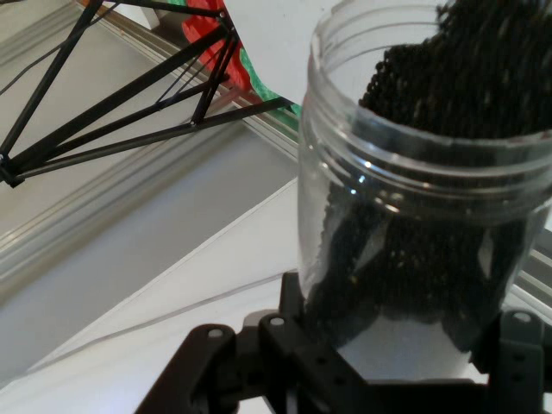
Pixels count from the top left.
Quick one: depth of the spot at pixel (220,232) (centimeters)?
91.2cm from the camera.
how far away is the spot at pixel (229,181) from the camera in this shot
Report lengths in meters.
Depth: 1.013m.
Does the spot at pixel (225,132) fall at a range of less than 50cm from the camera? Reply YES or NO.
NO
